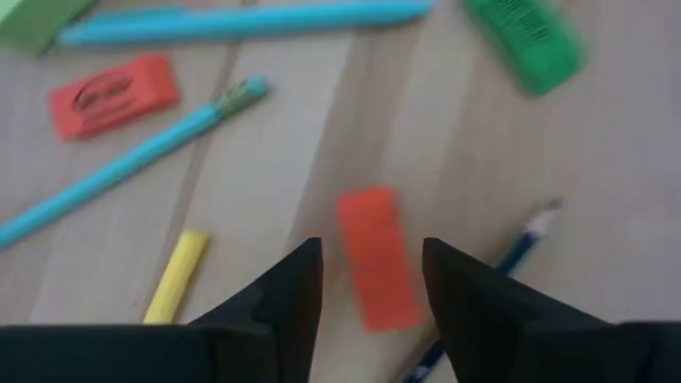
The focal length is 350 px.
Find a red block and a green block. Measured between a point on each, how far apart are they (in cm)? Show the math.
Red block: pixel (367, 206), depth ≈ 12.4 cm
Green block: pixel (540, 47), depth ≈ 11.8 cm
Offset in the image plane ≈ 8.1 cm
Depth offset = 12.4 - 11.8 = 0.6 cm
Total distance = √(offset in the image plane² + depth offset²) = √(8.1² + 0.6²) = 8.1 cm
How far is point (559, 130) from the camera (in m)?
0.122
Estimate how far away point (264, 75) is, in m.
0.132
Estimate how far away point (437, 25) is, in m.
0.127
